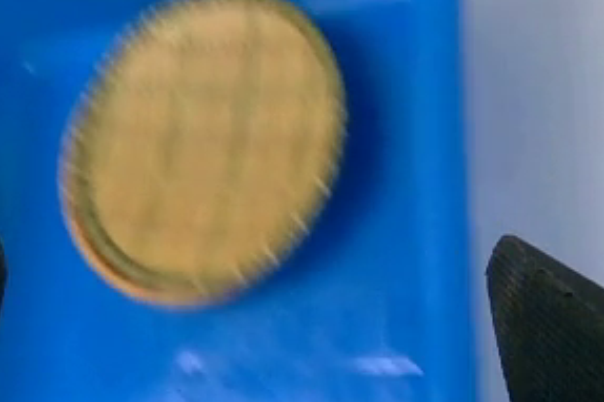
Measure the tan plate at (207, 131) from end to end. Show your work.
True span ≈ 18.6 cm
Edge pixels: (117, 287), (294, 6)
Span in pixels = √((294 − 117)² + (287 − 6)²) = 332 px
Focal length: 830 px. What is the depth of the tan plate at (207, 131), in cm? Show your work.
Distance = focal length × true span / span in pixels = 830 × 18.6 / 332 = 46.5 cm
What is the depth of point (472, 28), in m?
0.457
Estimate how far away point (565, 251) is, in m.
0.400
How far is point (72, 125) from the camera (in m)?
0.549
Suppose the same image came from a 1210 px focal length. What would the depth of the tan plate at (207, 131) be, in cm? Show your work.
Distance = focal length × true span / span in pixels = 1210 × 18.6 / 332 = 67.8 cm
